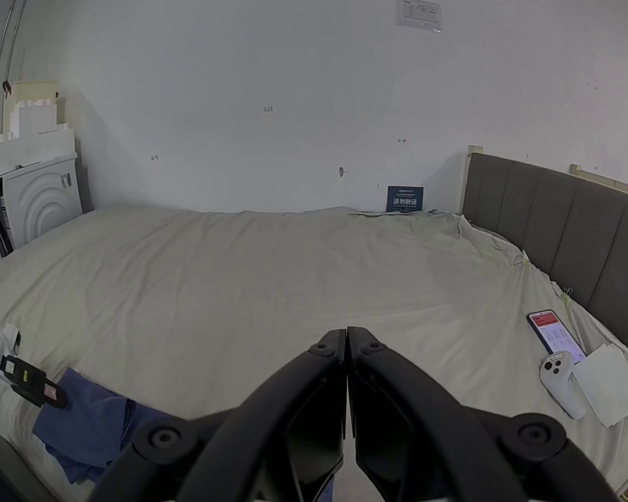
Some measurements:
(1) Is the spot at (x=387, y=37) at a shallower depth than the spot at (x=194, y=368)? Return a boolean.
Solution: false
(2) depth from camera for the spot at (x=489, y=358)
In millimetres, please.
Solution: 362
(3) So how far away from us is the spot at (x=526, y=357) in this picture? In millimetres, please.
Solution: 340
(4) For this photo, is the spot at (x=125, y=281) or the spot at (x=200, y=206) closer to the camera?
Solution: spot at (x=125, y=281)
